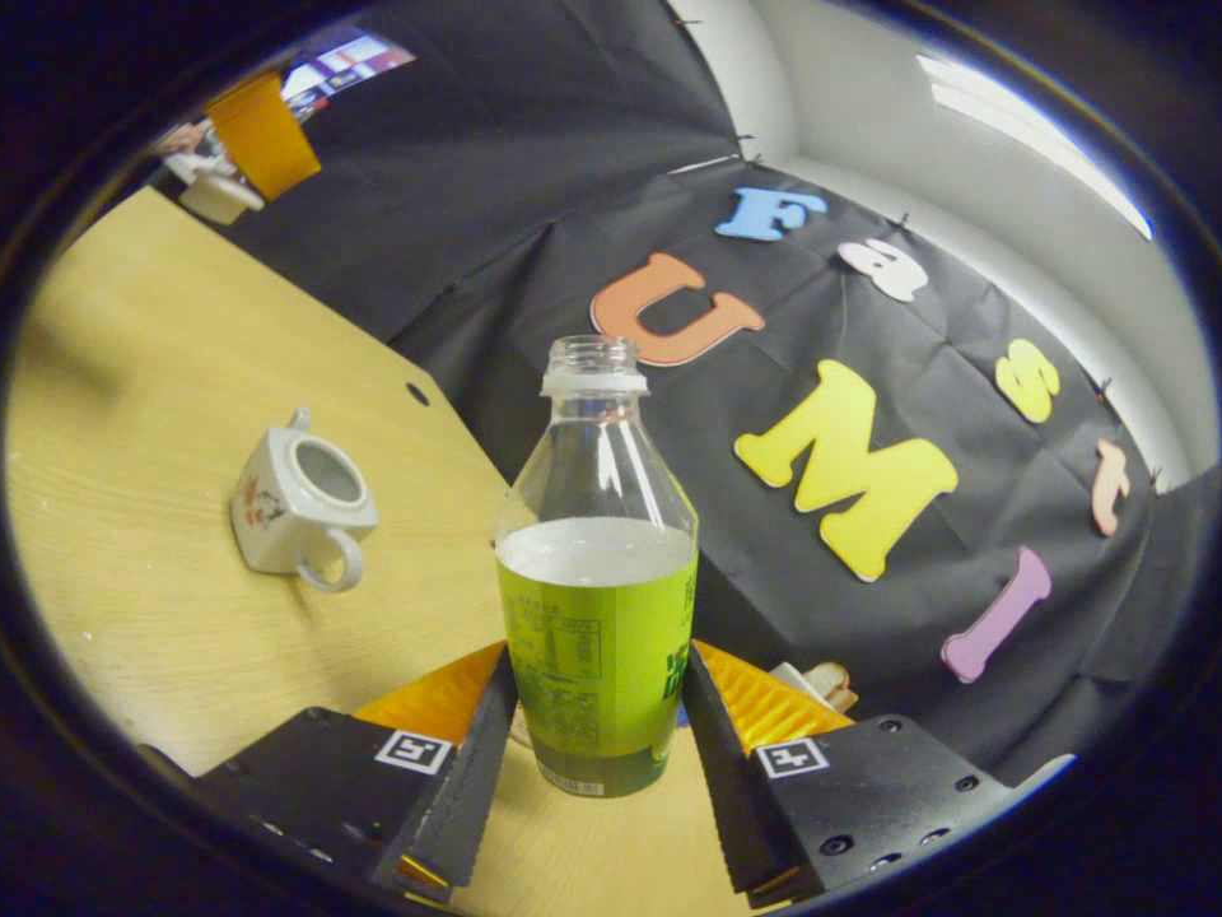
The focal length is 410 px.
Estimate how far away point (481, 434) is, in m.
0.82
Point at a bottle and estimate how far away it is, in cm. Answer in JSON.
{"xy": [597, 517], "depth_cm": 10.7}
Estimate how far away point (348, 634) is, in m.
0.19
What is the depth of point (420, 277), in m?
0.93
